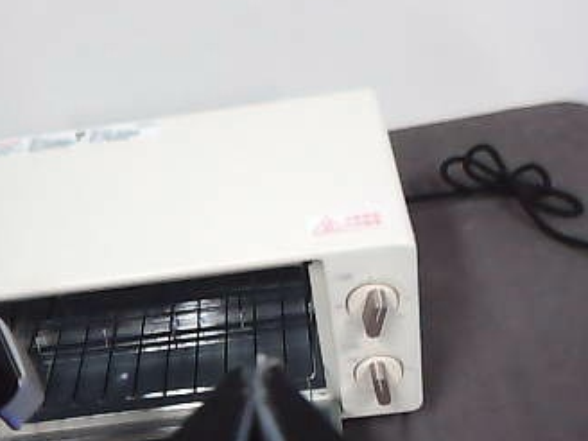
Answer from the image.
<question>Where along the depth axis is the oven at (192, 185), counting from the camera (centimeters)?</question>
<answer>I'd estimate 60.6 centimeters.</answer>
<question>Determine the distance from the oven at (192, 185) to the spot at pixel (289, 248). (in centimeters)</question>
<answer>Looks like 11.0 centimeters.</answer>
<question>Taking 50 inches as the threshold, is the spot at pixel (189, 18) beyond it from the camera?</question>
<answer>No</answer>
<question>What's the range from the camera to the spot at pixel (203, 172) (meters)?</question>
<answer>0.617 meters.</answer>
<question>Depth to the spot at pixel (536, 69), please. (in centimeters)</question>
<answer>Depth: 98.1 centimeters.</answer>
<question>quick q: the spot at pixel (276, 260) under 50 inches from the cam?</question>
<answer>Yes</answer>
